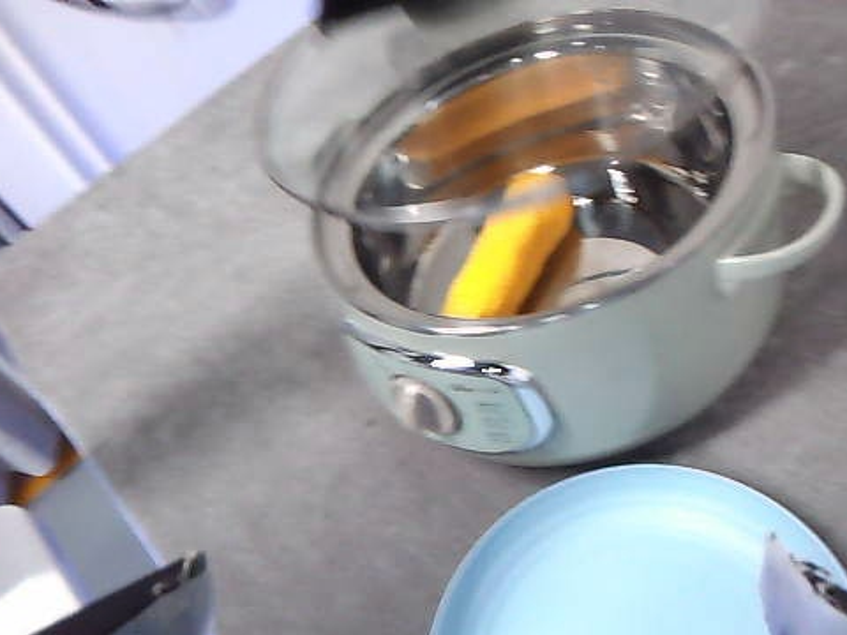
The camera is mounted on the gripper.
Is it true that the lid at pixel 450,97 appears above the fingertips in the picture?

yes

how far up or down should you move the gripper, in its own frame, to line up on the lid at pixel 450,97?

3.1 in up

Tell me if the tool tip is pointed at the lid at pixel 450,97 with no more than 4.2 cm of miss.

no

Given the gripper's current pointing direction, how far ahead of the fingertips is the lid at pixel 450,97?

15.5 in

